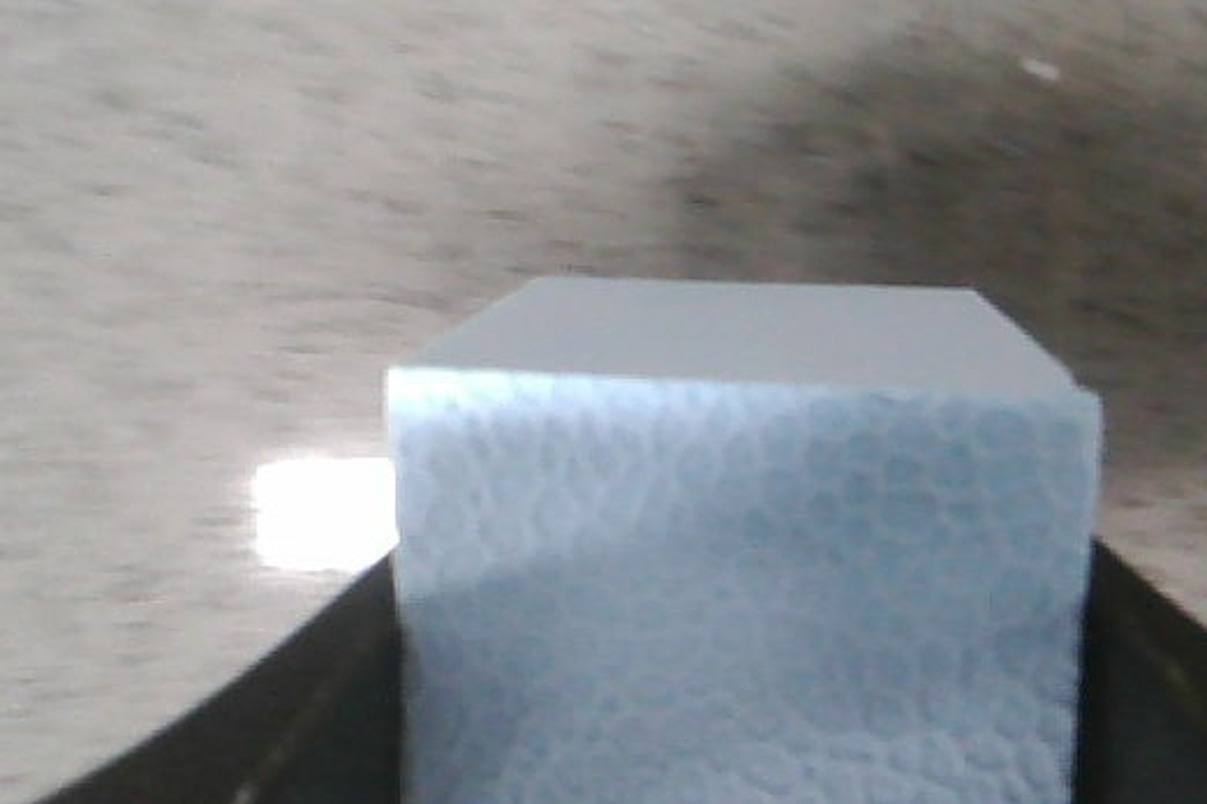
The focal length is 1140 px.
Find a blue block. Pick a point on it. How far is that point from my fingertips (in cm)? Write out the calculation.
Where the fingertips would meet: at (762, 599), depth ≈ 11.7 cm
Blue block: at (743, 557), depth ≈ 9.7 cm
Forward = object depth - fingertip depth = 9.7 - 11.7 = -2.0 cm
Right of the fingertips ≈ -0.2 cm
Down from the fingertips ≈ -0.9 cm
Distance = √(forward² + right² + down²) = √((-2.0)² + (-0.2)² + (-0.9)²) = 2.2 cm
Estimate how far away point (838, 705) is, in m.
0.098
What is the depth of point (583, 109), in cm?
18.6
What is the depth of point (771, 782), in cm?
9.9
